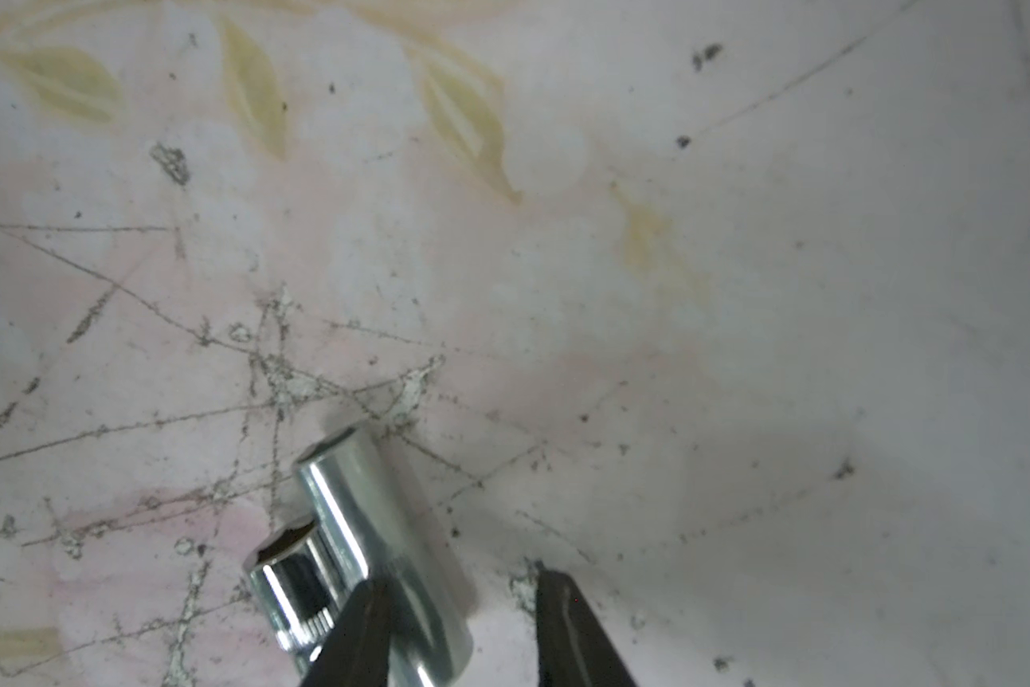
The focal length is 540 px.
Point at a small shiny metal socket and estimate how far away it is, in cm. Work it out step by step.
Location: (347, 478)
Edge pixels: (323, 440), (447, 685)
Size in the image = sqrt((447 - 323)^2 + (685 - 440)^2) = 275 px
Actual size: about 4.9 cm
Depth = focal length * actual size / size in the image = 540 * 4.9 / 275 = 9.6 cm
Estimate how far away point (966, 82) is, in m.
0.086
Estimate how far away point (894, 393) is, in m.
0.094
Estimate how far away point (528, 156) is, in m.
0.100
